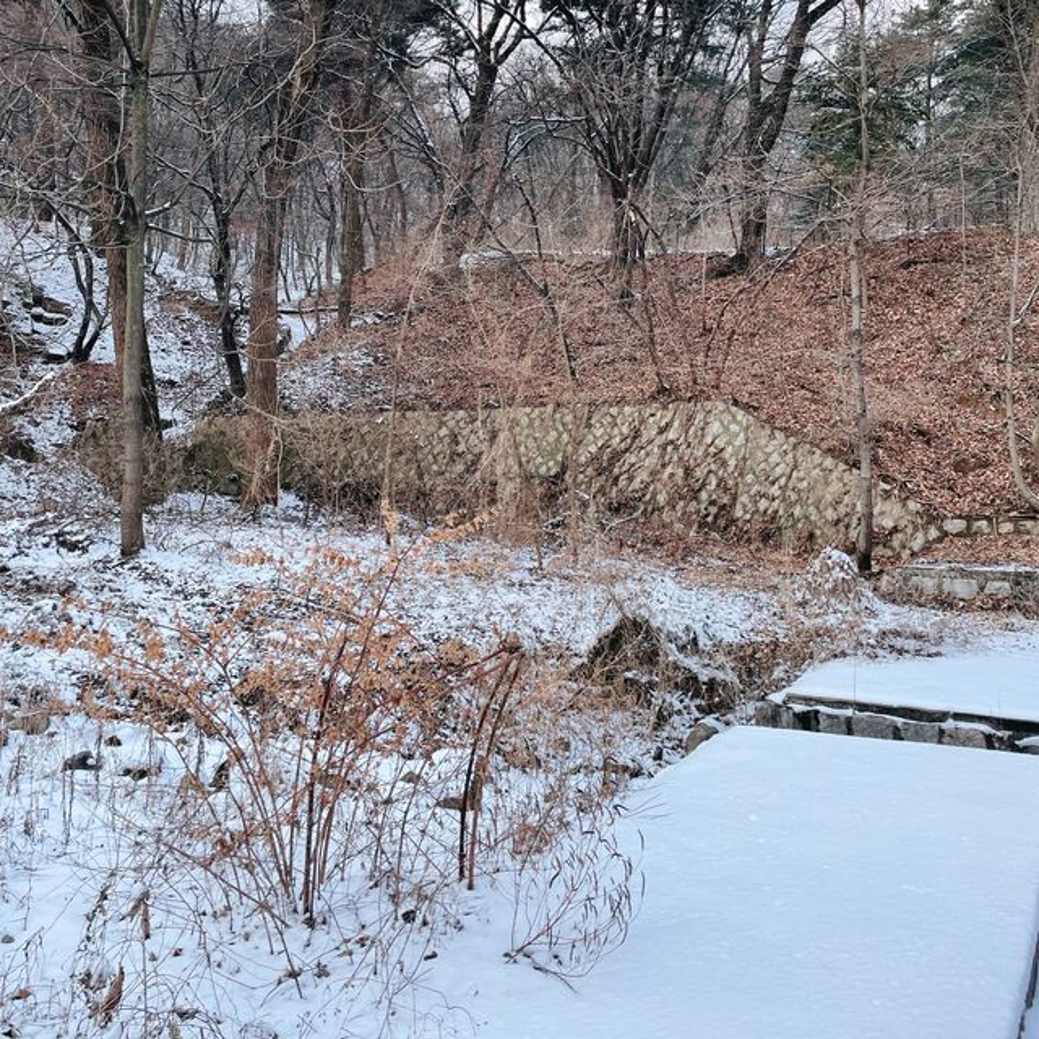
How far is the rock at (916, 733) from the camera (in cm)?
562.9
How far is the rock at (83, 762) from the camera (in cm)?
450.8
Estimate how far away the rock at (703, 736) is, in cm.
577.3
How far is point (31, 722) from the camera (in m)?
4.992
